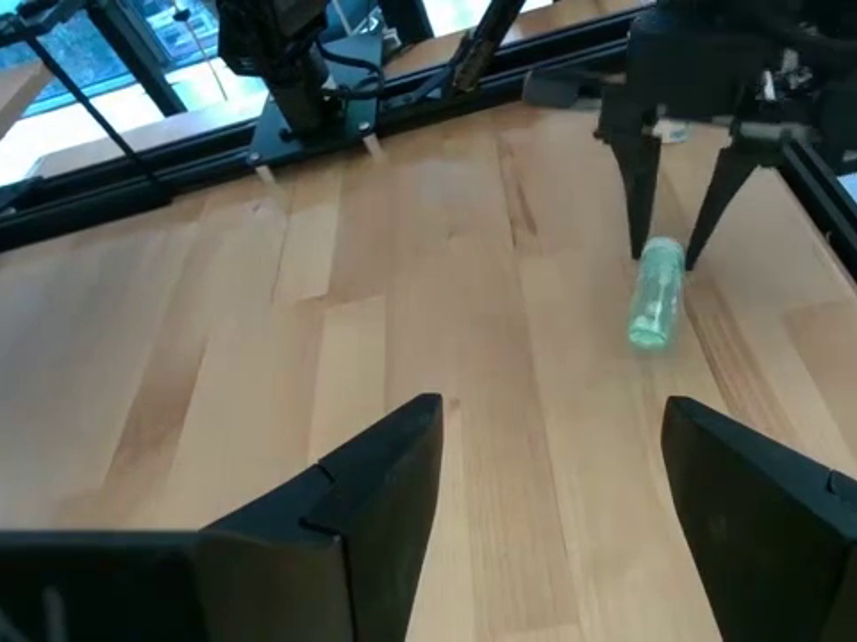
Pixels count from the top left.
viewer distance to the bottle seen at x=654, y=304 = 0.324 meters.
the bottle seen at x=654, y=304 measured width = 0.026 meters.
